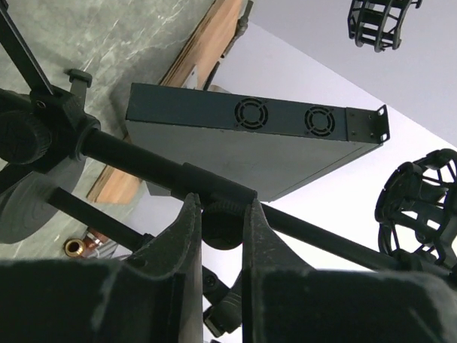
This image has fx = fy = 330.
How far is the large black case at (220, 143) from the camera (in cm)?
40.6
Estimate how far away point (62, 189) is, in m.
0.294
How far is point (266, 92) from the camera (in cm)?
94.0
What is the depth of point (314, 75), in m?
0.958
